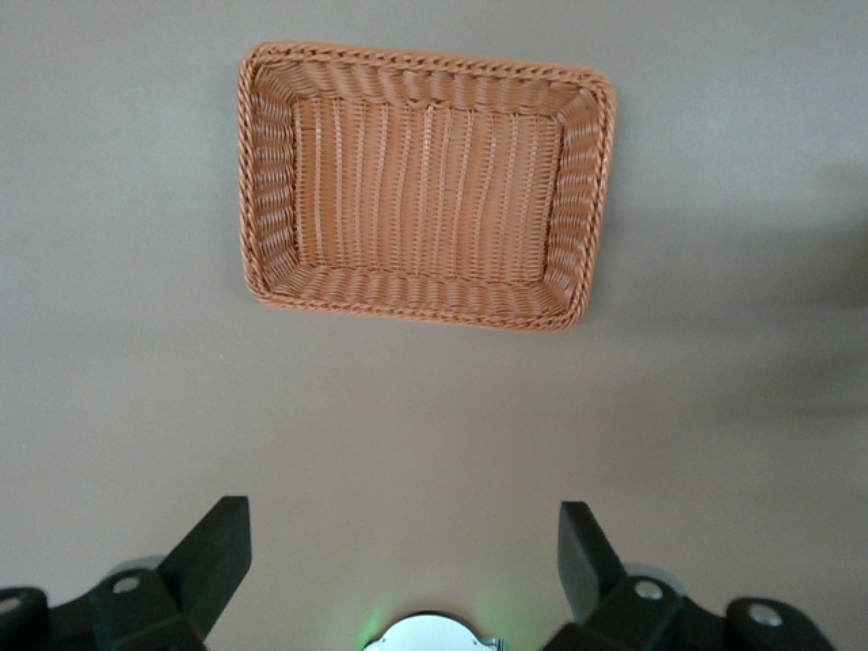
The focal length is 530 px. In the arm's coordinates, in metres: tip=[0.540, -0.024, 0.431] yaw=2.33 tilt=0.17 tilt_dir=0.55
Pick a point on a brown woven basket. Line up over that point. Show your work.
Brown woven basket: pixel (423, 186)
Going straight down, the gripper lands at: (441, 292)
Gap right in the image ≈ -0.018 m
Gap up in the image ≈ 0.110 m
Image right, in the arm's axes = (cos(yaw), sin(yaw)) = (cos(2.33), sin(2.33)) = (-0.688, 0.725)
Image up, in the arm's axes = (-sin(yaw), cos(yaw)) = (-0.725, -0.688)
Move = gap right × image right + gap up × image up = -0.018 × (-0.688, 0.725) + 0.110 × (-0.725, -0.688) = (-0.067, -0.089) m
Target = tip + move = (0.540, -0.024) + (-0.067, -0.089) = (0.473, -0.113) m
Length of the move = √((-0.067)² + (-0.089)²) = 0.111 m
Lined up already (within 0.02 m)? 0.111 ≥ 0.02, so no
